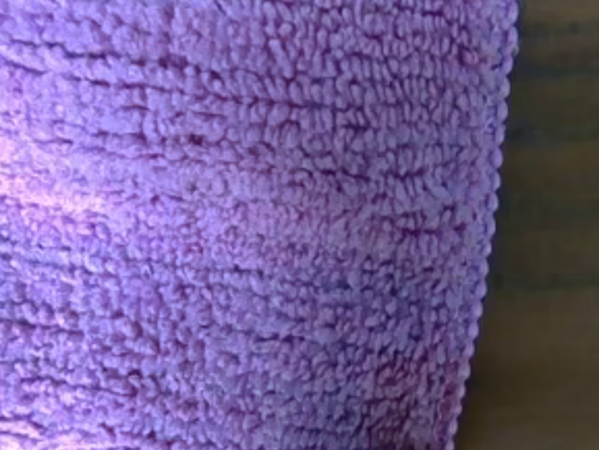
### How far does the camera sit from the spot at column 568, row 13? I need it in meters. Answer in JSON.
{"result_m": 0.079}

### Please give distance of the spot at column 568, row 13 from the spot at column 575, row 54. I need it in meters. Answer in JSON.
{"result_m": 0.005}

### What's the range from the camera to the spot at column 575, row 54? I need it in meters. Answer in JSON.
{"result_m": 0.080}

